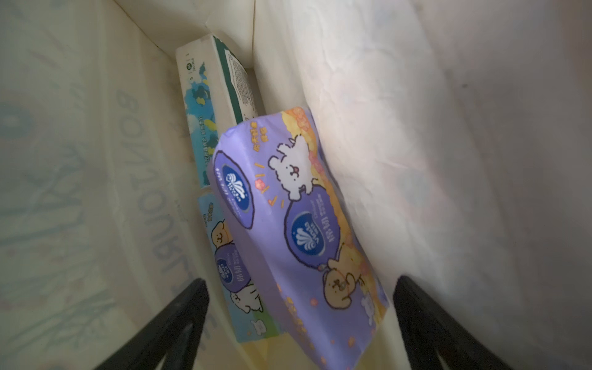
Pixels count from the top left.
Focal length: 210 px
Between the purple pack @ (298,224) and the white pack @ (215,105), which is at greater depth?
white pack

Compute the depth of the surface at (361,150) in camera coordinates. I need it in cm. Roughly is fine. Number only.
10

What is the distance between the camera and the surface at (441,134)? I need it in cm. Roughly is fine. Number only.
7

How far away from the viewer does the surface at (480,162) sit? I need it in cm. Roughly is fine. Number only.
6

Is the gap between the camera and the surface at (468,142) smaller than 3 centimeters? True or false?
False

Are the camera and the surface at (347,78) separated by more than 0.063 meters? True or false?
True

